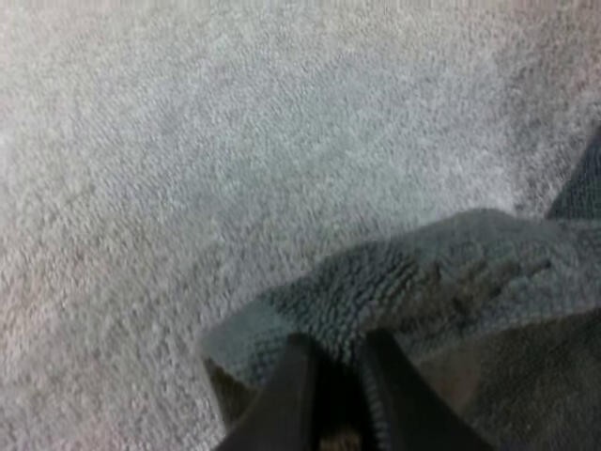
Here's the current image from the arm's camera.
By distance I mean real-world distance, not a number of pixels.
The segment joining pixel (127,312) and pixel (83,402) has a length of 3.0 cm.
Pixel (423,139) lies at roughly 20.7 cm from the camera.
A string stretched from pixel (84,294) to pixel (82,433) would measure 4.3 cm.
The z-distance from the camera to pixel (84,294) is 18.9 cm.
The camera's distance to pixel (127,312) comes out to 18.8 cm.
